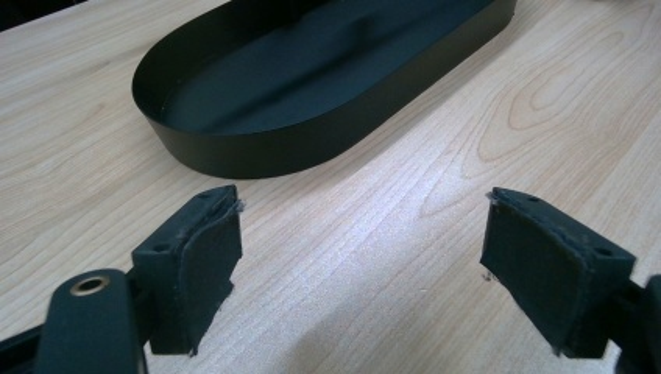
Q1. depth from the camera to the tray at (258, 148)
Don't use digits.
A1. sixteen centimetres

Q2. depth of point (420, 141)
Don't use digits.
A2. eighteen centimetres

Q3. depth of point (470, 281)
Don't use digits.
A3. thirteen centimetres

